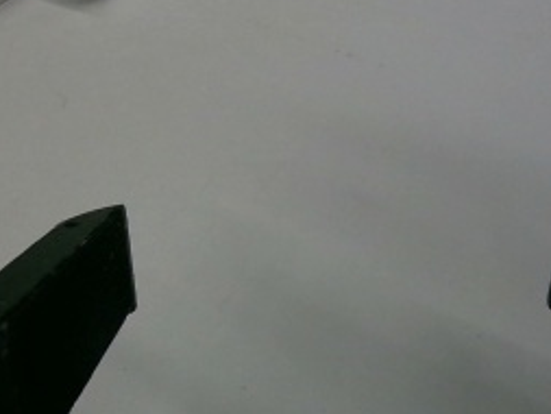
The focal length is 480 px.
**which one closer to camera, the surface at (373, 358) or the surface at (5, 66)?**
the surface at (373, 358)

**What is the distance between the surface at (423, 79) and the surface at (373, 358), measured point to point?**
around 4 inches

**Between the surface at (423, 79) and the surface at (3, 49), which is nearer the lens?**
the surface at (423, 79)

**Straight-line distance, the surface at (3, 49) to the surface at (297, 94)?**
around 6 inches

